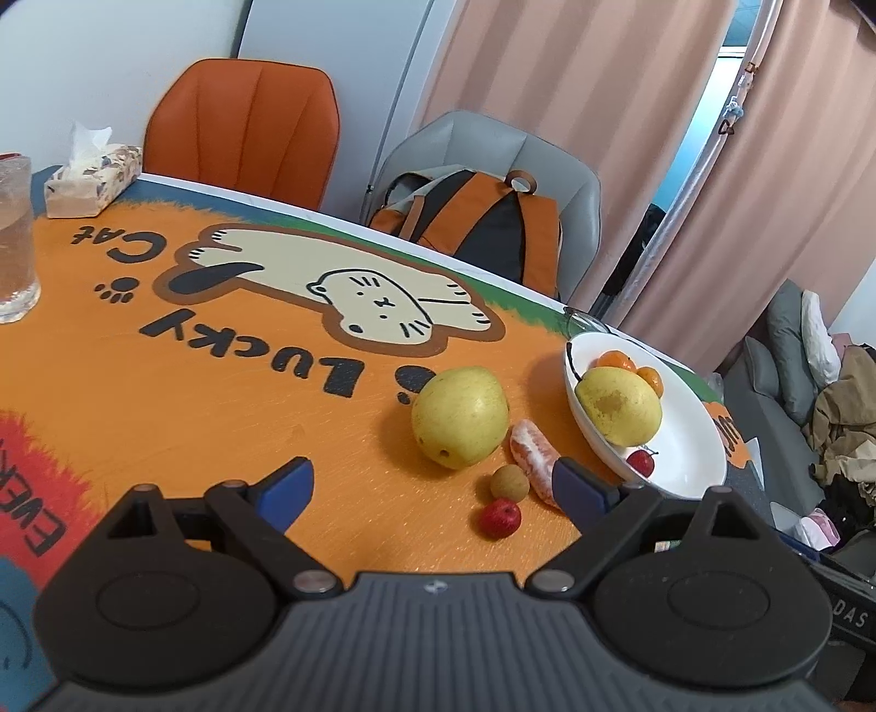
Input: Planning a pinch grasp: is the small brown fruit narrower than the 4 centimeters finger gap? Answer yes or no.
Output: yes
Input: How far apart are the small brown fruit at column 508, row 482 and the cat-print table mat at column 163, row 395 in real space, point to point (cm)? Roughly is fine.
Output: My estimate is 23 centimeters.
